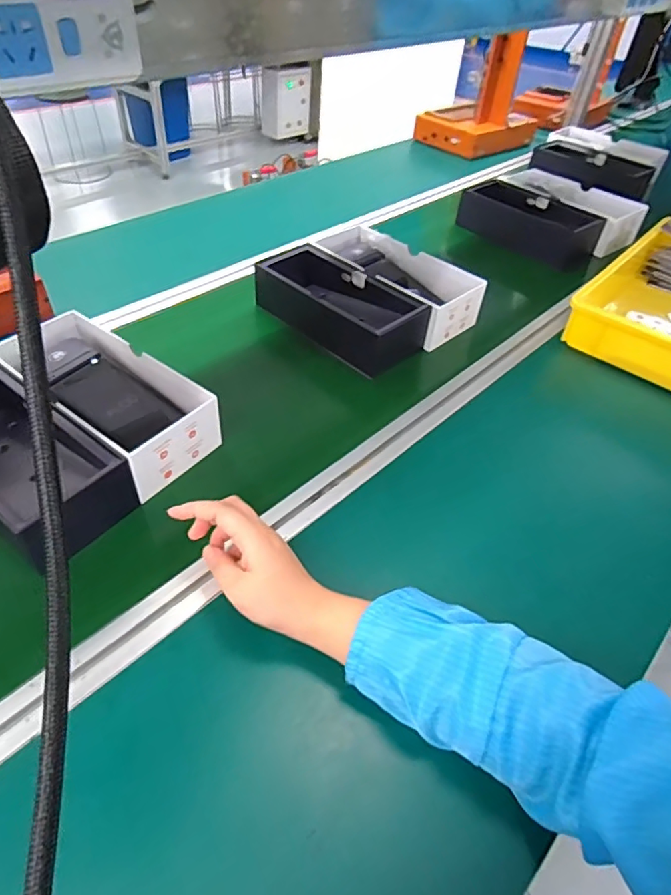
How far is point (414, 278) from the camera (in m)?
0.801
